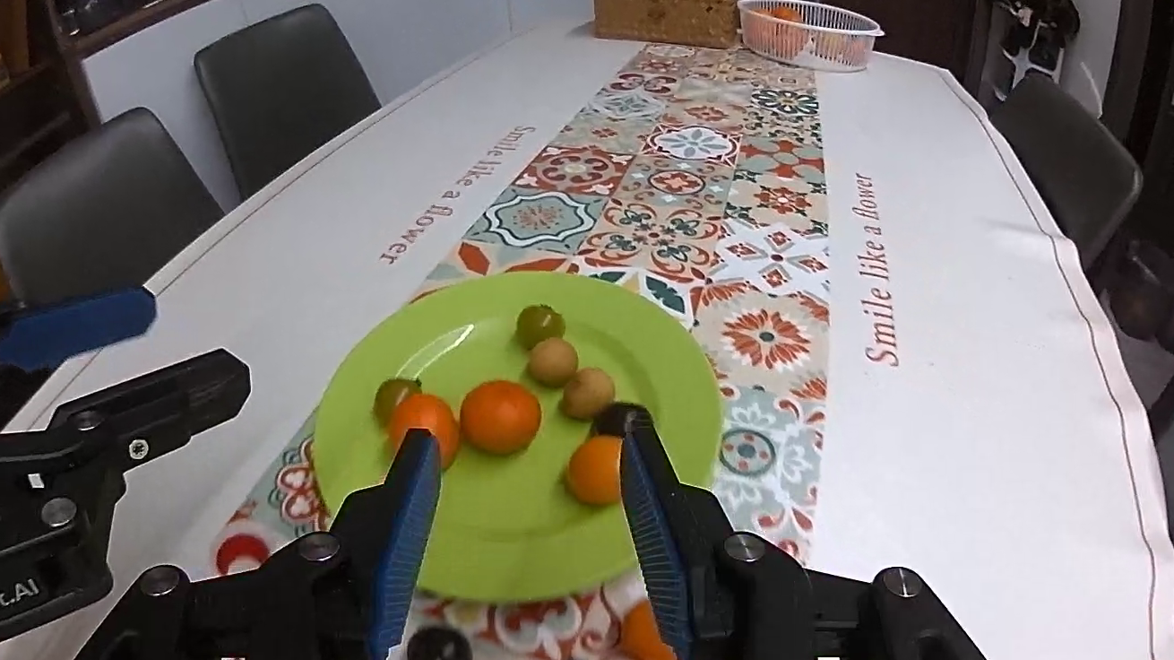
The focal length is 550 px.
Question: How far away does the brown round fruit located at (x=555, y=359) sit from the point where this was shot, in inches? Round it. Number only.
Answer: 12

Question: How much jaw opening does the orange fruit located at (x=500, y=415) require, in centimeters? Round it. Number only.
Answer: 4

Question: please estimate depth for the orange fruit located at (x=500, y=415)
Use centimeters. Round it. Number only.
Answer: 27

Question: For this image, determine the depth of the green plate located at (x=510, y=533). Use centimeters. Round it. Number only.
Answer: 24

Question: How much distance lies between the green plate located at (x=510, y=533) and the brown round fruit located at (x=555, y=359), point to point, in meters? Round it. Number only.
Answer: 0.10

